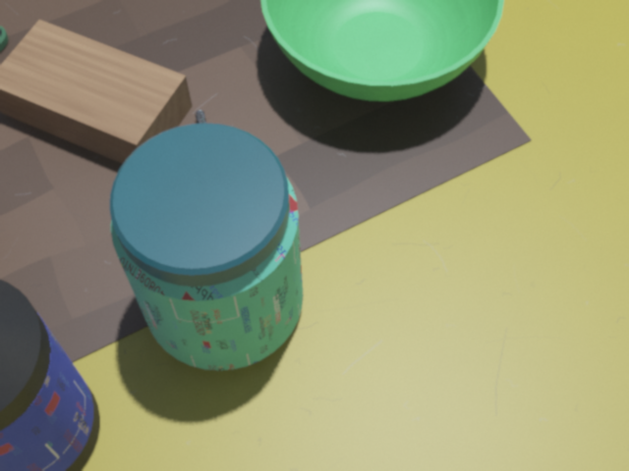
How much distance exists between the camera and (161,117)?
51.5 cm

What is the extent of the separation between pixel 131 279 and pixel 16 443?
0.084 m

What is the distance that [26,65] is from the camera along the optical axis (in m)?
0.529

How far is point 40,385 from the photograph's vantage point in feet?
1.188

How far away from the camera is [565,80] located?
55.4 centimetres

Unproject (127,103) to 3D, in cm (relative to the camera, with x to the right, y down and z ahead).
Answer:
(-10.8, -7.6, 51.3)

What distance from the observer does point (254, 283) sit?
1.270ft

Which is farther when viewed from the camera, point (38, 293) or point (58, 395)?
point (38, 293)

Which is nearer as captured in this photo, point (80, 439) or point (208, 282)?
point (208, 282)

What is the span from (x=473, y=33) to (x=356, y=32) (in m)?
0.076

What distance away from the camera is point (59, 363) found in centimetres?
38.3

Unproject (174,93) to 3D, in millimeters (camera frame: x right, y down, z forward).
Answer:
(-82, -83, 518)

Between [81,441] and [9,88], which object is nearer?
[81,441]

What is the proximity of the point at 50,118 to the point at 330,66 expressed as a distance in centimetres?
17.2

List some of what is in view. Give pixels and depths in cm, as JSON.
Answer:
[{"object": "block", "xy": [89, 91], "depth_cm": 51.8}]

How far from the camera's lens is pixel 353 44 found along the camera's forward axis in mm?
565

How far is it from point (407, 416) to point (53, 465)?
0.172 meters

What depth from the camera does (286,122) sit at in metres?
0.541
